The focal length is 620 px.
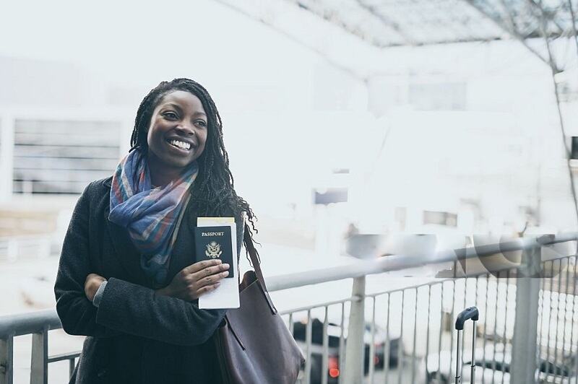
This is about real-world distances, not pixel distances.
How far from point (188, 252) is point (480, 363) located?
2.29 metres

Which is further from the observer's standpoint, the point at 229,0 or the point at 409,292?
the point at 229,0

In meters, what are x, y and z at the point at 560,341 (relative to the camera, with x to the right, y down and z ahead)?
(1.36, 0.75, 3.09)

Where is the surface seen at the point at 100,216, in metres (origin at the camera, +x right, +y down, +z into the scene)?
(-0.39, 0.05, 1.27)

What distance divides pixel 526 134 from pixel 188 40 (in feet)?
18.2

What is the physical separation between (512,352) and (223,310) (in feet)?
6.53

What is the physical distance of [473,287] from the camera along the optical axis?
273cm

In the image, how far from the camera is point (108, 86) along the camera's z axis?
1945 cm

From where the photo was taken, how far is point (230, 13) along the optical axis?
11531 mm

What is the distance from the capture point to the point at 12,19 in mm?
16406

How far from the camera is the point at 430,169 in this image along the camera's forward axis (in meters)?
14.0

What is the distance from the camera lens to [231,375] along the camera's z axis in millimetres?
1283

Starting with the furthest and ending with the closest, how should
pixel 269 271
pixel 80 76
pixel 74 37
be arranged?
pixel 80 76 > pixel 74 37 > pixel 269 271

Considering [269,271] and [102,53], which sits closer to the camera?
[269,271]

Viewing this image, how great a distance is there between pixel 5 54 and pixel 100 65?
573cm

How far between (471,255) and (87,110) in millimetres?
20535

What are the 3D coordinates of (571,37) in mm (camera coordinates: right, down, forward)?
(2339, -1285, 5117)

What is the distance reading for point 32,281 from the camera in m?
23.0

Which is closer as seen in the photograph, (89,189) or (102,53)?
(89,189)

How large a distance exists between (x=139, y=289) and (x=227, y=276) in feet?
0.63

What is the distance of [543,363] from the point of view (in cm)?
300

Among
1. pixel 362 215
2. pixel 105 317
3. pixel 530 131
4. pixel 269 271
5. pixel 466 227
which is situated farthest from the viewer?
pixel 362 215

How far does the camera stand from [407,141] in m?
13.5
